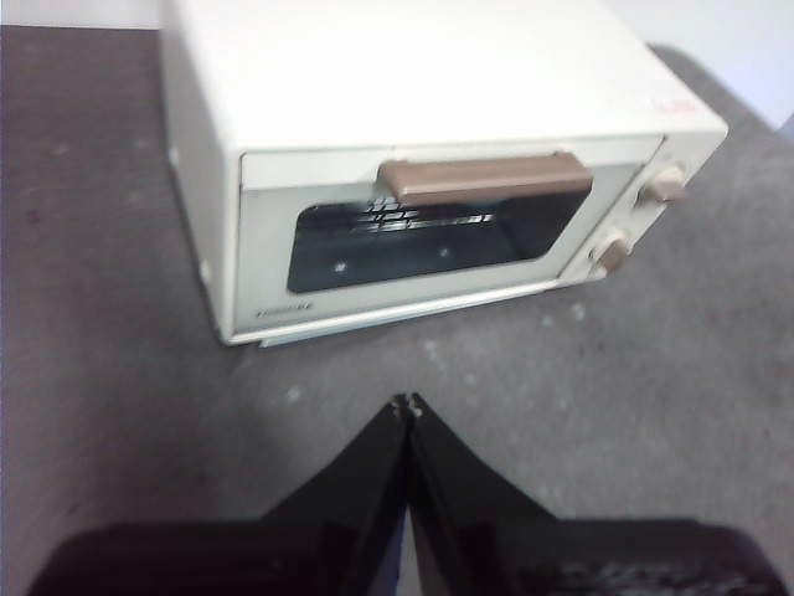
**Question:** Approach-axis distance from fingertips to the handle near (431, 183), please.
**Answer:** About 202 mm.

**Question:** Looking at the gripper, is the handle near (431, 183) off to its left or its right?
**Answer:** Right.

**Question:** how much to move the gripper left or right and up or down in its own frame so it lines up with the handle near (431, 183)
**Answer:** Right 13 mm, up 23 mm.

